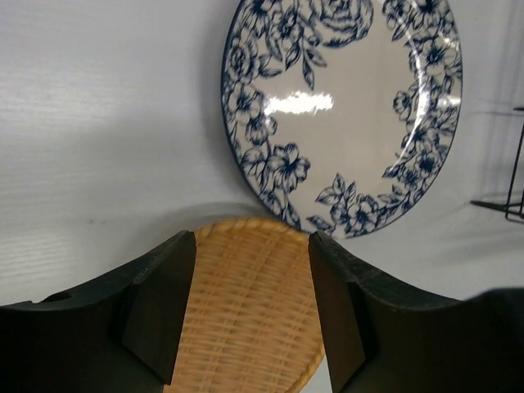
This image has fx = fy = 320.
Operator: So in this frame, is the floral plate at x=342, y=89 off to the left or the right of the gripper?
Robot: Right
Operator: Pick the woven plate at x=251, y=339 as your reference: is the floral plate at x=342, y=89 to the left or to the right in the frame?
Robot: Right
Operator: The floral plate at x=342, y=89 doesn't move. Which direction in the frame, up or down, does the woven plate at x=251, y=339 have to travel to reach it?
Robot: Up
